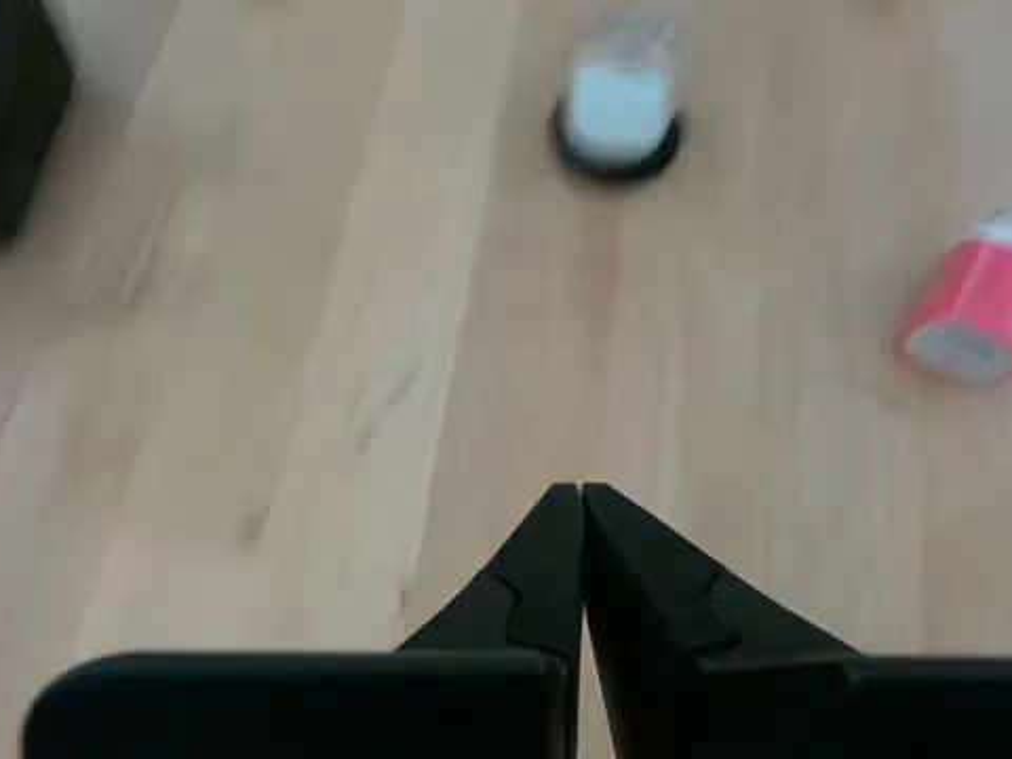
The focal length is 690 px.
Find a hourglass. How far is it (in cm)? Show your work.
Pixel: (618, 106)
Opposite edges: (561, 98), (679, 98)
Size in pixels = 679 - 561 = 118 px
Physical size ≈ 3.8 cm
Depth = focal length * physical size / size in pixels = 690 * 3.8 / 118 = 22.2 cm
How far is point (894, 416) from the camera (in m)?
0.201
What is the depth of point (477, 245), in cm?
22.9
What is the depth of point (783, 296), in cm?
21.6
